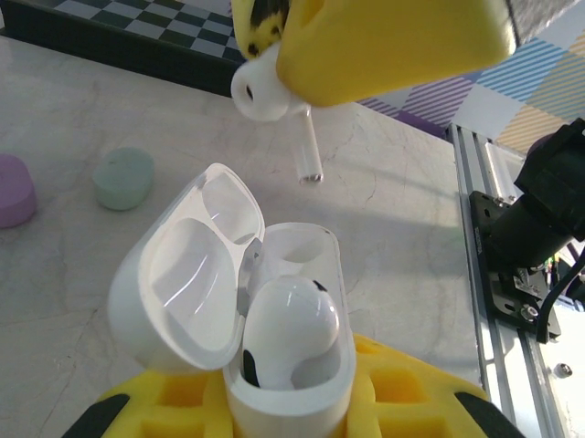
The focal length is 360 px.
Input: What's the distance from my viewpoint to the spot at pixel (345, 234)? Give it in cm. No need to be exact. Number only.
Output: 35
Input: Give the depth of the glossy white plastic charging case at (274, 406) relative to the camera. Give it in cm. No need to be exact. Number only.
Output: 5
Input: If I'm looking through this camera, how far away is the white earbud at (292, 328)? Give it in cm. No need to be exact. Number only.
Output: 5
